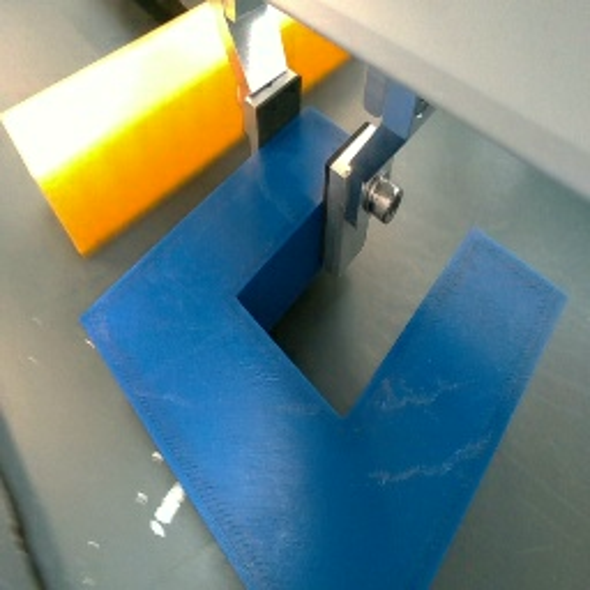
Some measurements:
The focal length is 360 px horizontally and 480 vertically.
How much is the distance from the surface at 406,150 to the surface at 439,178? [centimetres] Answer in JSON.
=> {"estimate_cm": 2.1}
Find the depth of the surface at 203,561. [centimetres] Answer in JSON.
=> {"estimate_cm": 11.3}
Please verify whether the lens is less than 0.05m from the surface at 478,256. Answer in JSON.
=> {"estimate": false}
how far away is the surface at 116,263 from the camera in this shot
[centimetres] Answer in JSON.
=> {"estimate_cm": 16.2}
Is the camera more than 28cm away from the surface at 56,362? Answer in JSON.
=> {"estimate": false}
